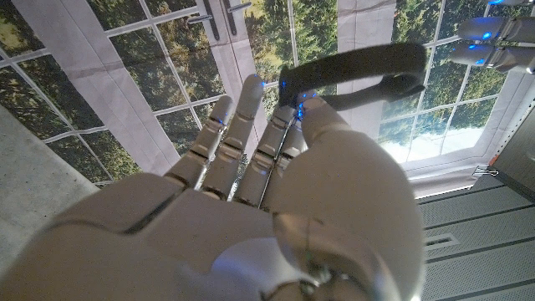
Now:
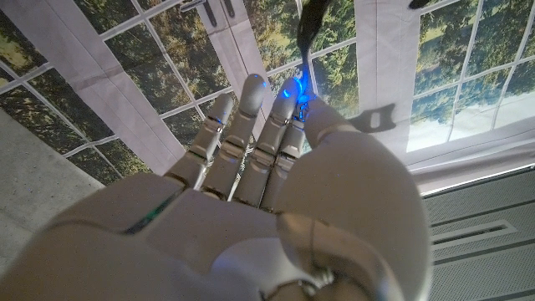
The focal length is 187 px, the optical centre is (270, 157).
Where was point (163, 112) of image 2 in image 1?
[157, 109]
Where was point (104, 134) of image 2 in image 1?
[92, 124]
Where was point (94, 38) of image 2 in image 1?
[98, 34]
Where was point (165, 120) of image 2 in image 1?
[158, 117]
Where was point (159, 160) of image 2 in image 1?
[146, 155]
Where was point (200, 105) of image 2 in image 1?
[194, 107]
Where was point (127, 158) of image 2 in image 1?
[113, 150]
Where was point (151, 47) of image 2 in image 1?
[155, 49]
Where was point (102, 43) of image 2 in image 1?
[106, 39]
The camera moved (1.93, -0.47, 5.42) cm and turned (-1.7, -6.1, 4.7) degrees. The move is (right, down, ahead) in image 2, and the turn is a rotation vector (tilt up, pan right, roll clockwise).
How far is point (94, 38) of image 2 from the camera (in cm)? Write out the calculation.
Match in image 1: (98, 34)
Lens distortion: small, but non-square pixels can throw off triangulation
Depth ≈ 42.0 cm
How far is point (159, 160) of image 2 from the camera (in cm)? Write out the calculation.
Match in image 1: (146, 155)
Lens distortion: small
Without the rotation = (146, 155) rotated by (1.7, 6.1, -4.7) degrees = (173, 159)
Shift in x = 173 - 159 = 14 px
Pixels from centre = 173 - 270 = -97 px
Depth = (focal length × move right - pixels from centre × move ahead) / shift = (187 × 1.93 - (-97) × 5.42) / 14 = (360.91 - (-525.74)) / 14 = 886.65 / 14 = 63.3 cm
